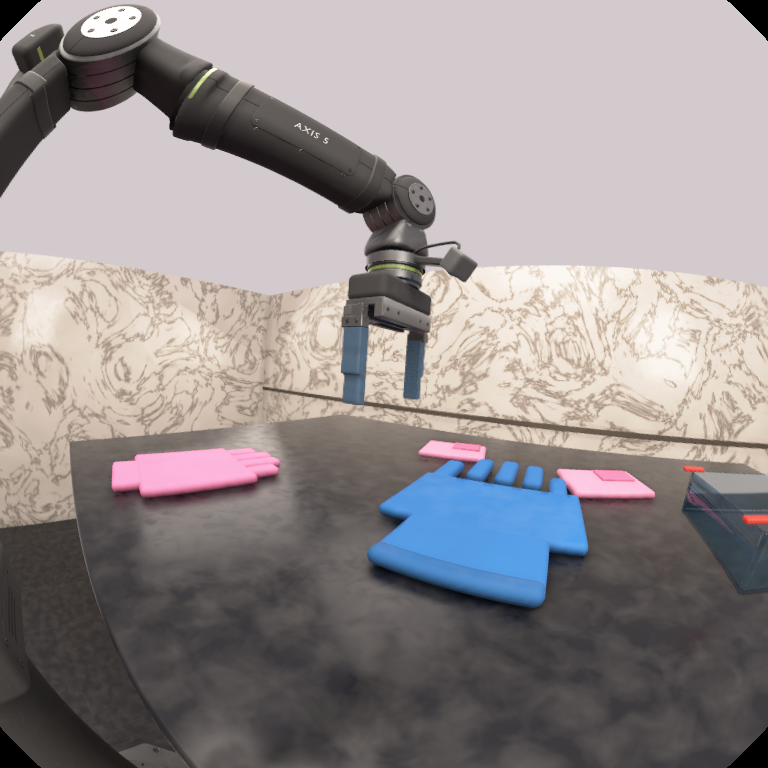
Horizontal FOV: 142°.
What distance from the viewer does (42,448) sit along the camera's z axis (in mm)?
1049

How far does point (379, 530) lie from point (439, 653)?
0.800 ft

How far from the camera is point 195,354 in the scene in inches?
80.68

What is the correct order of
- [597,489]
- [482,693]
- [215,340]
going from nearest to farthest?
1. [482,693]
2. [597,489]
3. [215,340]

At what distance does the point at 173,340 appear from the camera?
1881 mm

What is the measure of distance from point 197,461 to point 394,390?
4.638ft

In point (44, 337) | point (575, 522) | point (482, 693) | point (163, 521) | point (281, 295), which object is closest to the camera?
point (482, 693)

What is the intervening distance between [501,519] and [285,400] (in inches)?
89.10

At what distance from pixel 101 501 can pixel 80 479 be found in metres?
0.13

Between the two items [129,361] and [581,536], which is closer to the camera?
[581,536]

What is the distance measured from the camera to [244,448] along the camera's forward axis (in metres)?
0.80

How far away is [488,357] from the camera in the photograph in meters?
1.58

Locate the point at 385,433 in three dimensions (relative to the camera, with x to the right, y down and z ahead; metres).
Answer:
(0.006, 0.188, 1.169)

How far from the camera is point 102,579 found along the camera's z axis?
189 mm

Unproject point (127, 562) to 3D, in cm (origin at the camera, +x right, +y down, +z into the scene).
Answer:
(-30.4, 21.2, 23.4)

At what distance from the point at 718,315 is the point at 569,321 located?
0.88 m

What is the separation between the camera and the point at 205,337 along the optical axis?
2108 mm

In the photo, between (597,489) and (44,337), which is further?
(44,337)

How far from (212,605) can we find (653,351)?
176.4 cm

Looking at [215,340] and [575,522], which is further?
[215,340]

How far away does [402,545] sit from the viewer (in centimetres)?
35.7

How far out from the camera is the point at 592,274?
1.26 metres

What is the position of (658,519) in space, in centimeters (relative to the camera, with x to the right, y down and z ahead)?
(52.1, 25.7, 38.5)
